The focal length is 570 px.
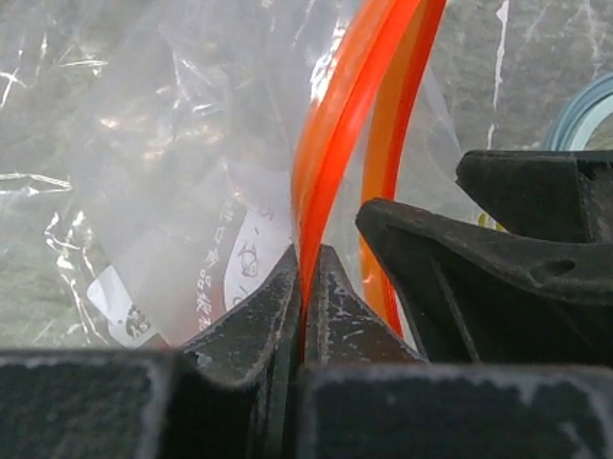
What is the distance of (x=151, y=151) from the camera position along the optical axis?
38.1 cm

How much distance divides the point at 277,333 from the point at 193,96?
32.9cm

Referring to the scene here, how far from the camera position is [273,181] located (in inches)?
15.35

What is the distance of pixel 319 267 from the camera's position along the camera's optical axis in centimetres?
12.9

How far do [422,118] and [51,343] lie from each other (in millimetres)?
296

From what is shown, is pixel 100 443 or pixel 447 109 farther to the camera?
pixel 447 109

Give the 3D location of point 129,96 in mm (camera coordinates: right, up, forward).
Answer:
(-118, 89, 380)

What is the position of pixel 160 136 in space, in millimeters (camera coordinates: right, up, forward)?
(-98, 63, 384)

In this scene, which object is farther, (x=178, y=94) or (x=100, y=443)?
(x=178, y=94)

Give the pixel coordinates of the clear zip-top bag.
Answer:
(151,113)

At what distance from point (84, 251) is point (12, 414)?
350 mm

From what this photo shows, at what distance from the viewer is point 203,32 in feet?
1.309

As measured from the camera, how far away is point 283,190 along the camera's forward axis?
38.9cm

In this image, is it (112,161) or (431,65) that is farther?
(431,65)

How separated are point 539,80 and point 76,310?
1.278 feet

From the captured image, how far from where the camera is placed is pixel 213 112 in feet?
1.296

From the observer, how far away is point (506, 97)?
44.5 centimetres

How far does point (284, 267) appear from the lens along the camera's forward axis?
129mm
